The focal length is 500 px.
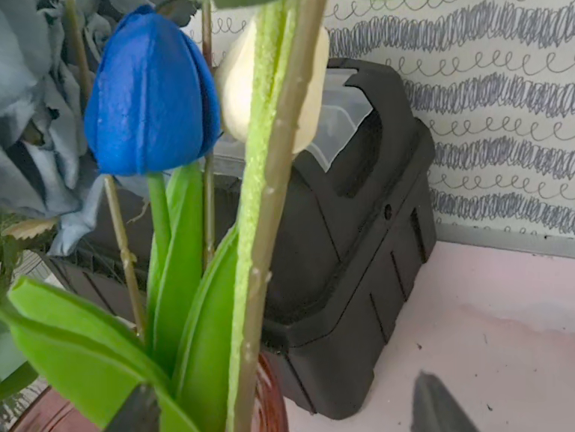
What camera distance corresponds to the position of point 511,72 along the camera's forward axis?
37.7 cm

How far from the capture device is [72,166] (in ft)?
0.56

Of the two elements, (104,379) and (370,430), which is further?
(370,430)

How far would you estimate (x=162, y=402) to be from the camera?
14.6cm

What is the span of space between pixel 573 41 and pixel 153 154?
330 millimetres

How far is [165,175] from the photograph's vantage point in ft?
0.48

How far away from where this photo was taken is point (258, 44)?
0.308 feet

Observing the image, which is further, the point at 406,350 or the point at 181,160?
the point at 406,350

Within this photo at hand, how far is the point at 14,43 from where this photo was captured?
12.4 cm

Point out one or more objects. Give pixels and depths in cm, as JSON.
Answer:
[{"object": "pale green stem", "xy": [255, 271], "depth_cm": 10.4}, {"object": "blue tulip", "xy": [151, 100], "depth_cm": 13.0}]

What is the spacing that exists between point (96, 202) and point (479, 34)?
31.3 centimetres

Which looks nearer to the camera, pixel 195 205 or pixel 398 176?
pixel 195 205

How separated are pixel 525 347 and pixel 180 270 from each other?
307mm

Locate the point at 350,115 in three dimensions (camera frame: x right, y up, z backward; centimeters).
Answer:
(4.3, 6.5, -33.5)

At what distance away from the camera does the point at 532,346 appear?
377 millimetres

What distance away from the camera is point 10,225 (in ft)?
0.62

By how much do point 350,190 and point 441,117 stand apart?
14.7 cm

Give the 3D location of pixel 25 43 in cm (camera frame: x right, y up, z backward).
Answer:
(-7.5, 4.6, -13.7)
